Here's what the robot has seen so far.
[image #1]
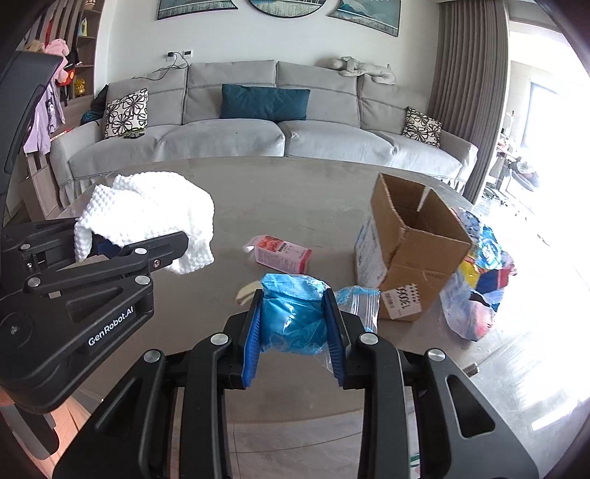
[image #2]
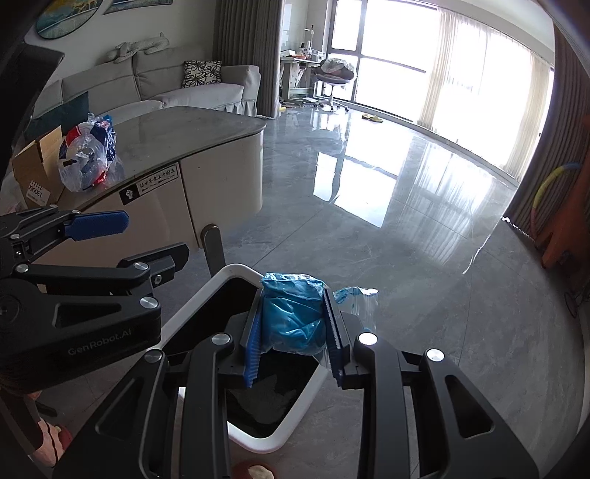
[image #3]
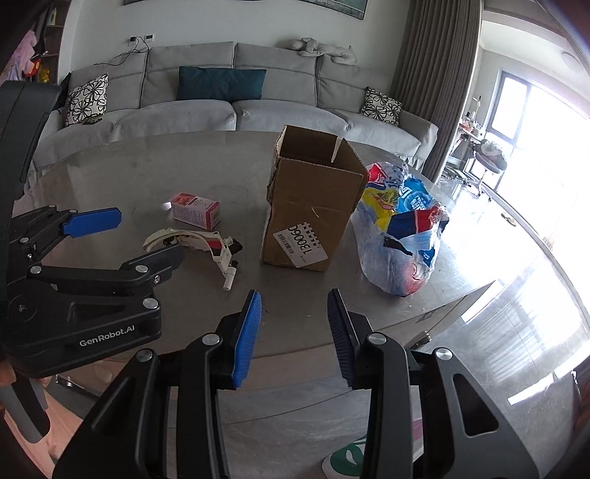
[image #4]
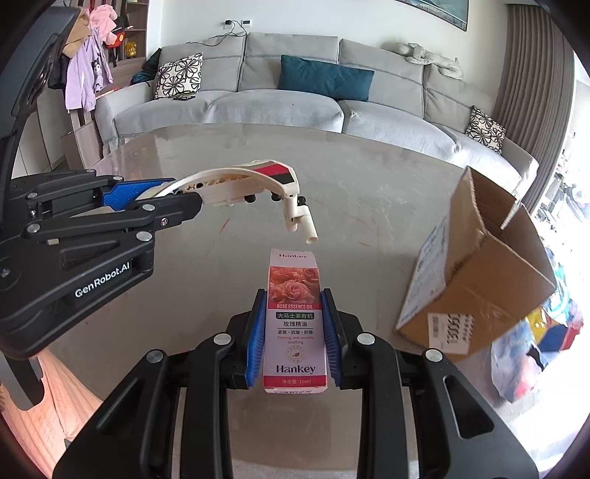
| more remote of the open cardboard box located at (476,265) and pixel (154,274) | Pixel (154,274). |
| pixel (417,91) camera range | 1336 millimeters. |
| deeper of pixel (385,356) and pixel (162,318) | Pixel (162,318). |
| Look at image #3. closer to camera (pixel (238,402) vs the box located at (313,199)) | The box located at (313,199). |
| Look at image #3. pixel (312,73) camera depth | 1607 millimeters. |
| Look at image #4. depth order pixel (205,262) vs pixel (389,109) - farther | Pixel (389,109). |
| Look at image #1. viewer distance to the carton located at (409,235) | 169 millimeters. |
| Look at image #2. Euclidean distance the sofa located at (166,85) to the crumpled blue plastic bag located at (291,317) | 2369 millimeters. |
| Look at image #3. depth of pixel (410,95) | 1848 millimeters. |
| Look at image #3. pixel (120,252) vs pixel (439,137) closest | Pixel (120,252). |
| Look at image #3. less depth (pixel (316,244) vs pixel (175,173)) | Pixel (316,244). |
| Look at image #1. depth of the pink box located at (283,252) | 290 millimeters. |
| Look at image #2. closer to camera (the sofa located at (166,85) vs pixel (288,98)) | The sofa located at (166,85). |
